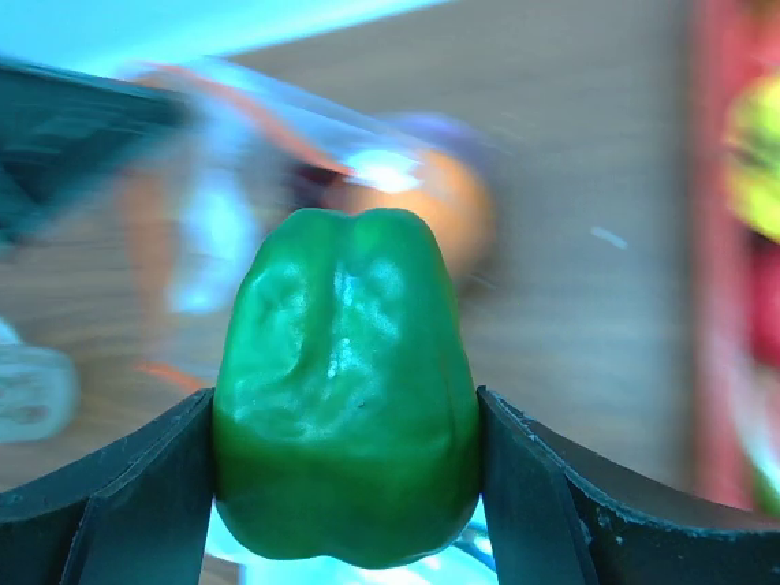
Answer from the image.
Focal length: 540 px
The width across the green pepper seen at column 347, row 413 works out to 6.1 cm.
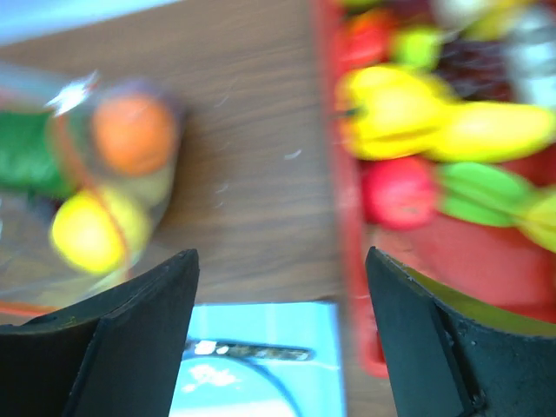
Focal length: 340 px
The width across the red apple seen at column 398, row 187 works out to 6.8 cm.
